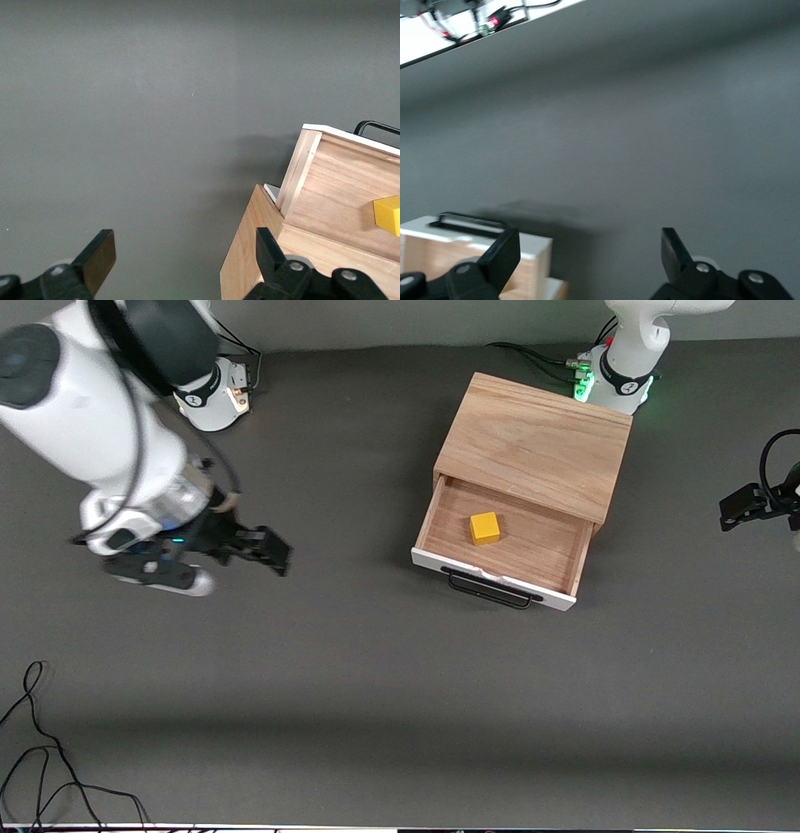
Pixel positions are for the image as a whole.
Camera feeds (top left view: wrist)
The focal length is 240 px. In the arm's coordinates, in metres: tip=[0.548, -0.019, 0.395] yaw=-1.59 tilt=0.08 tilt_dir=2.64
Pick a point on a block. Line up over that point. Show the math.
Block: at (388, 215)
Where the gripper would land: (204, 151)
Gap right in the picture: about 0.316 m
Gap up in the picture: about -0.087 m
Picture right, in the arm's axes = (cos(yaw), sin(yaw)) = (cos(-1.59), sin(-1.59)) = (-0.019, -1.000)
Picture up, in the arm's axes = (-sin(yaw), cos(yaw)) = (1.000, -0.019)
Move = gap right * picture right + gap up * picture up = 0.316 * (-0.019, -1.000) + (-0.087) * (1.000, -0.019) = (-0.093, -0.314) m
Goal = tip + move = (0.548, -0.019) + (-0.093, -0.314) = (0.455, -0.333) m
Length of the move = sqrt((-0.093)^2 + (-0.314)^2) = 0.327 m
Lined up to begin with (within 0.02 m)? 0.327 >= 0.02, so no
